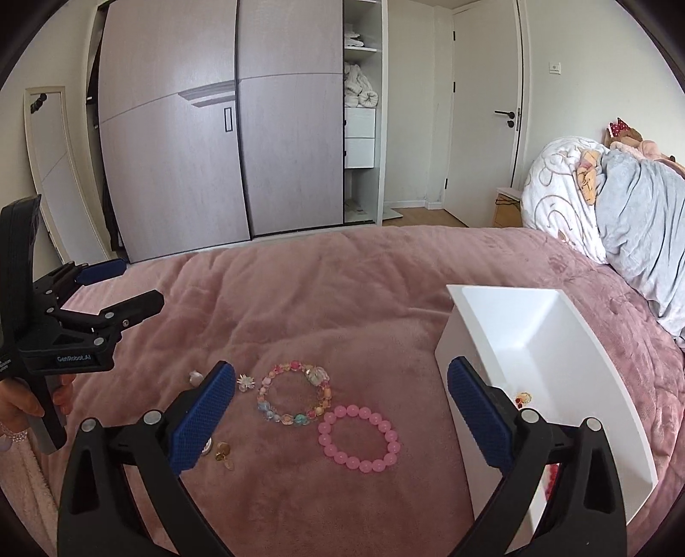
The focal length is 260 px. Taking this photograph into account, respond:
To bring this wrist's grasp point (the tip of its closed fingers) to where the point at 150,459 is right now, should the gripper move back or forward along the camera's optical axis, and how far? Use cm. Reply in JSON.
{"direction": "back", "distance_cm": 8.7}

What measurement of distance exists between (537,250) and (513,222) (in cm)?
80.2

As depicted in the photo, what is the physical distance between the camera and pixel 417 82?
1681mm

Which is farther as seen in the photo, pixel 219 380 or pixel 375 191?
pixel 375 191

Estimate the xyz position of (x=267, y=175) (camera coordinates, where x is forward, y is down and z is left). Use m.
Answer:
(1.392, -0.630, 0.431)

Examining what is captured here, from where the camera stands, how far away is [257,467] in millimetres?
185

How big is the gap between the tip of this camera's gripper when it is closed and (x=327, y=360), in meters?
0.162

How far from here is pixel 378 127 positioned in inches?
55.07

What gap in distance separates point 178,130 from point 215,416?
5.149 feet

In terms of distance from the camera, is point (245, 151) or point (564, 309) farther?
point (245, 151)

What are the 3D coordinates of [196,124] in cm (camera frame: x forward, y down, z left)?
(107.2, -87.0, 79.4)

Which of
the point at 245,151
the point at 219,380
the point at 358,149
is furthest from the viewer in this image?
the point at 358,149

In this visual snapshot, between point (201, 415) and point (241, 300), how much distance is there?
0.972ft

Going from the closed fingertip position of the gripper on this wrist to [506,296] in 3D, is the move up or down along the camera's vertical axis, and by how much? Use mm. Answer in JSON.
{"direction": "up", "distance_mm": 23}

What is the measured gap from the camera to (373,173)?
161.5 cm

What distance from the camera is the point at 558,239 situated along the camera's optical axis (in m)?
0.579

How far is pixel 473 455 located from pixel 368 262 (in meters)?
0.301

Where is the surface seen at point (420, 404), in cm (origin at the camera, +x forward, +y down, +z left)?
(24.1, 12.2, -8.0)

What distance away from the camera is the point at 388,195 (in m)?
2.271

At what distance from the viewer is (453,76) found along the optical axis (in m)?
1.613

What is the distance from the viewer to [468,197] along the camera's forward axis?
6.482ft

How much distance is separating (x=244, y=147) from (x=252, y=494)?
1.520m

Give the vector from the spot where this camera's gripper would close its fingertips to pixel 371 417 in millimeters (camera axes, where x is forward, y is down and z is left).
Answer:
(102, 92, -27)

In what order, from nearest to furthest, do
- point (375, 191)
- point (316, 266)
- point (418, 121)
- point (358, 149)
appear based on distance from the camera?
1. point (316, 266)
2. point (358, 149)
3. point (375, 191)
4. point (418, 121)

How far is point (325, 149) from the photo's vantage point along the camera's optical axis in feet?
4.584

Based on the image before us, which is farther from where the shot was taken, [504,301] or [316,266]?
[316,266]

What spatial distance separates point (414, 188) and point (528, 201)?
1.776 meters
